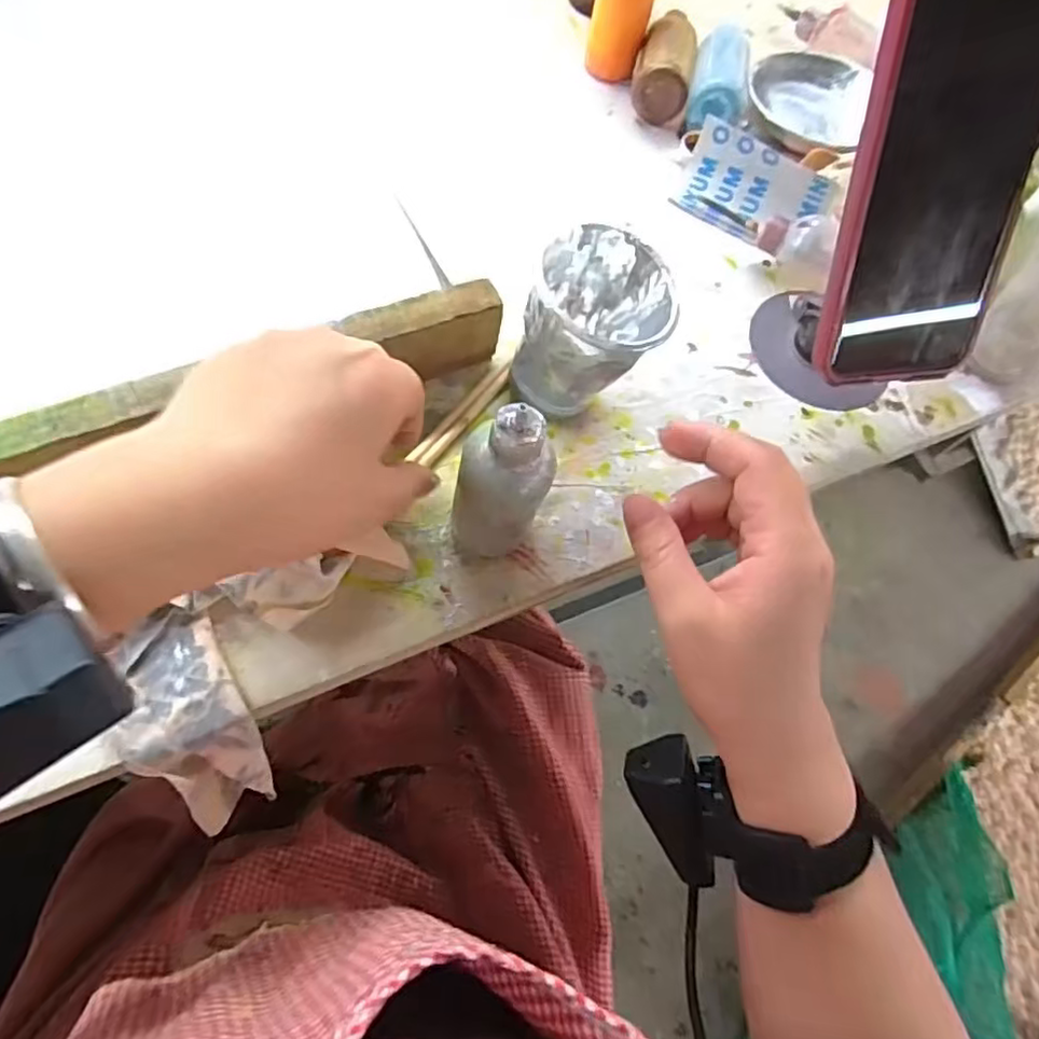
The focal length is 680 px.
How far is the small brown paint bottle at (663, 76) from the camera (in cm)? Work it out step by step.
Endpoints: (676, 10), (650, 126)
Physical size ≈ 7.9 cm
Size in the image = sqrt((676 - 650)^2 + (126 - 10)^2) = 119 px
Depth = focal length * physical size / size in the image = 680 * 7.9 / 119 = 45.1 cm
